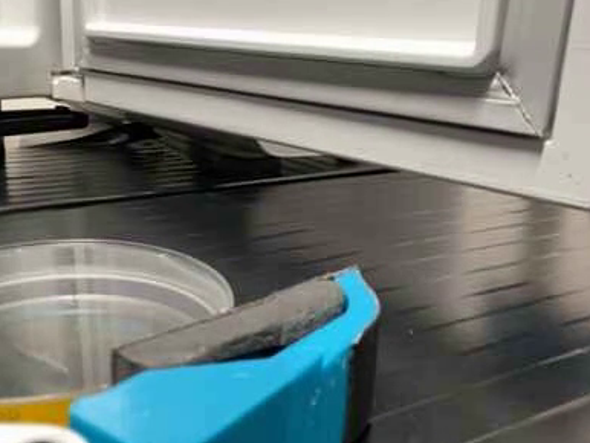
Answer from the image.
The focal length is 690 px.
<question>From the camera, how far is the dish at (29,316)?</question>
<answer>Roughly 19.0 centimetres.</answer>
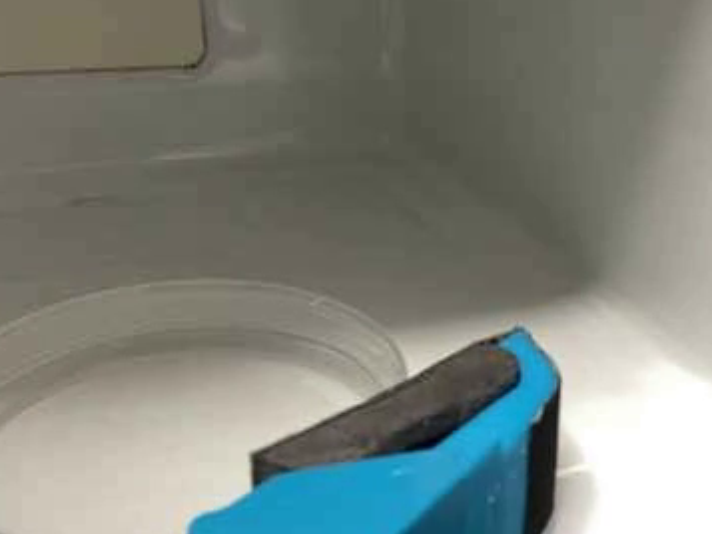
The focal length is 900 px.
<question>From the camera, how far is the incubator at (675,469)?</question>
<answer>Roughly 20.6 centimetres.</answer>
